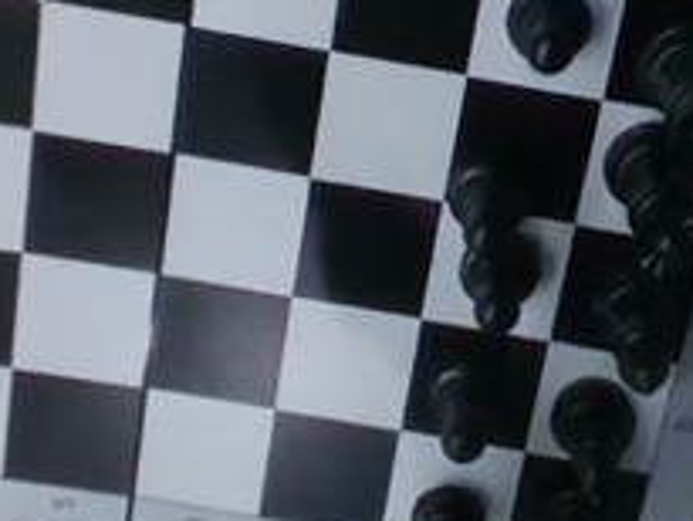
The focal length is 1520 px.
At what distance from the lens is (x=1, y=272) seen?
0.265 metres

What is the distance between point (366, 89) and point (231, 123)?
23 mm

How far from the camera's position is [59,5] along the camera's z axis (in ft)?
0.800

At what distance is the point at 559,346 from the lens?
26.1 centimetres

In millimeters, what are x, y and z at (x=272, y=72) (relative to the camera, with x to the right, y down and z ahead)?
(-12, -30, 245)

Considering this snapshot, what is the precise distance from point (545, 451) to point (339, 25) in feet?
0.279

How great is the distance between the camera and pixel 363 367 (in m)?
0.266

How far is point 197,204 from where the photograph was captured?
25.6 centimetres

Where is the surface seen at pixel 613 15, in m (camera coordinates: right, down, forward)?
(0.042, -0.038, 0.235)

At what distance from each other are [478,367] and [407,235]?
27 millimetres

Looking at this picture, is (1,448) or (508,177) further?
(1,448)

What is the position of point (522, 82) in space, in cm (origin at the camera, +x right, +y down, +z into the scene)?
(2.8, -2.8, 24.1)

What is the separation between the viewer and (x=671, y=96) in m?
0.221

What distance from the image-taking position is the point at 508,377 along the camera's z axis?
0.264 m

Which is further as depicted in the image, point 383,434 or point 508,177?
point 383,434

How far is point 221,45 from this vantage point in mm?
244

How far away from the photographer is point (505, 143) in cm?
24.6

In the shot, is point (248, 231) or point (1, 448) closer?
point (248, 231)

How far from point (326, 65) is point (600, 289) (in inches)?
2.34

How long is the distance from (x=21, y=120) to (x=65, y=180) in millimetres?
12

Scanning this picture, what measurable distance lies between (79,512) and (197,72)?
88mm
